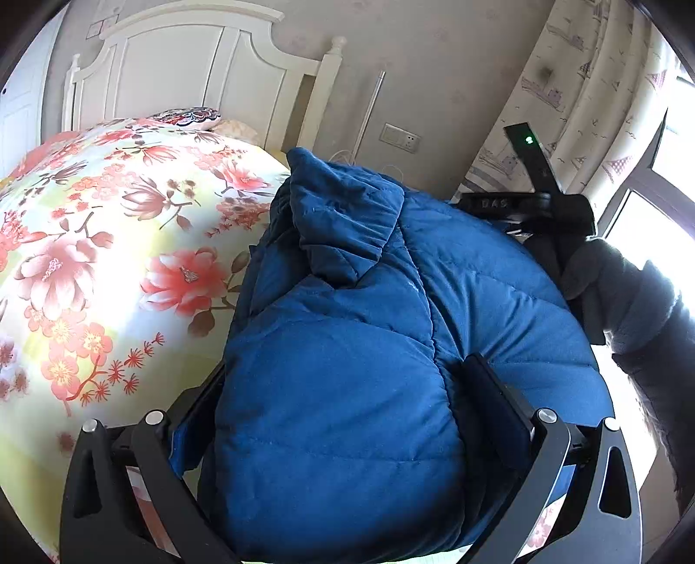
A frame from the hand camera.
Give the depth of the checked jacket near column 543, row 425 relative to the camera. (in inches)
checked jacket not visible
At which pixel can you see the puffy blue jacket, and how far away, in inches?
column 348, row 391, 3.1 inches
Give the depth of the spot at pixel column 299, row 407 relative to the camera. (in inches)
2.9
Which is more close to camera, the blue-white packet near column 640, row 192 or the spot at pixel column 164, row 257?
not in the image
what depth is the spot at pixel column 367, row 156 at
(in inches)
41.7
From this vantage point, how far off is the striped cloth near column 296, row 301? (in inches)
striped cloth not found
